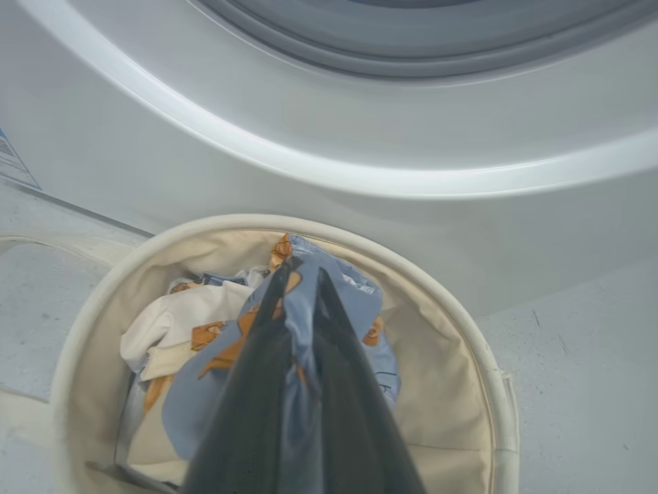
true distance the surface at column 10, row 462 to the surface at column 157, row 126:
36.3 centimetres
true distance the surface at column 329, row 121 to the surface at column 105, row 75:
16.0 centimetres
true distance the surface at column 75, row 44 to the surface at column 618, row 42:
31.0 centimetres
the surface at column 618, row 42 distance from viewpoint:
14.9 centimetres
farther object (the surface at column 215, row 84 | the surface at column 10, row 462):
The surface at column 10, row 462
